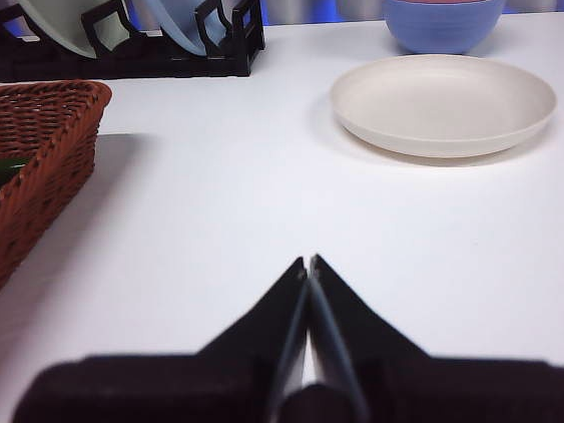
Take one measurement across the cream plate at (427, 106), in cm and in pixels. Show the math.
True size ≈ 19.0 cm
Edges: (333, 106), (555, 106)
Apparent size = 555 - 333 = 222 px
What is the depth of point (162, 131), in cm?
45.4
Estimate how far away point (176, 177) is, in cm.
37.9
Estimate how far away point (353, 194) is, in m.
0.35
